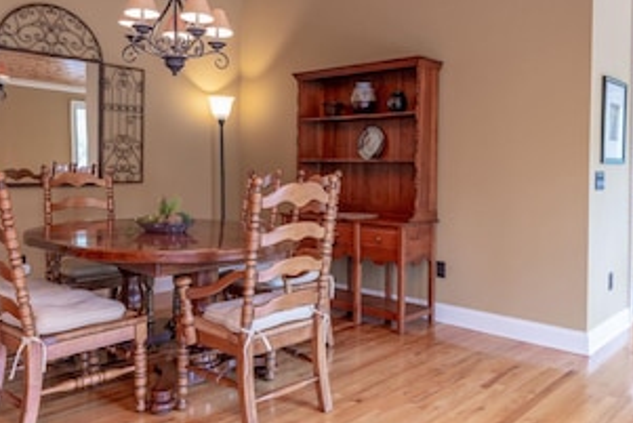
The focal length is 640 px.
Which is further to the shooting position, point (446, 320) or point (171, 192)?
point (171, 192)

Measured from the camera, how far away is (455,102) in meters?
4.12

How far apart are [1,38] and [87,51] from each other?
1.84 feet

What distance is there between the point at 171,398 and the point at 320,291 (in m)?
0.81

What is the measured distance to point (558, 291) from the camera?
3.72 metres

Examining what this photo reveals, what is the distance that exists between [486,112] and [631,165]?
1.17 m

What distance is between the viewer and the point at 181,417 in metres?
2.83

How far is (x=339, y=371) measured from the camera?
336 centimetres

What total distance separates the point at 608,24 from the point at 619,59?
30 centimetres

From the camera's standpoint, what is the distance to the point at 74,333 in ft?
8.69

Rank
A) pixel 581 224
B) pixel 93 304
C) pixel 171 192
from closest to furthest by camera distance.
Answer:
pixel 93 304 < pixel 581 224 < pixel 171 192

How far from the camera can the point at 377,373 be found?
3321 mm

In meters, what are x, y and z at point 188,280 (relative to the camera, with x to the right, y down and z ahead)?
(-0.55, 0.30, 2.94)

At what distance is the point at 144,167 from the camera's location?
5.10 meters

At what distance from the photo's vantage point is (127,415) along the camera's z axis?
2.87 meters

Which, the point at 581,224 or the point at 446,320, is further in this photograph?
the point at 446,320

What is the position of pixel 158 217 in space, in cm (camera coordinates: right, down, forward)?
(-74, 2, 319)

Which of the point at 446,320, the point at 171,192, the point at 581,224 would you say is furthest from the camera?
the point at 171,192

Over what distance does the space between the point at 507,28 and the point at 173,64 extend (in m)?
2.04

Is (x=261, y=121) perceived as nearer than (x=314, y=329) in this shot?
No

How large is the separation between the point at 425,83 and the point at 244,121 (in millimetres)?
2045

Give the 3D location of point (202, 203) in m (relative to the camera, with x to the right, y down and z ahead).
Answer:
(-0.93, -0.08, 5.50)

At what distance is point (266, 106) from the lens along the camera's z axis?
544 centimetres
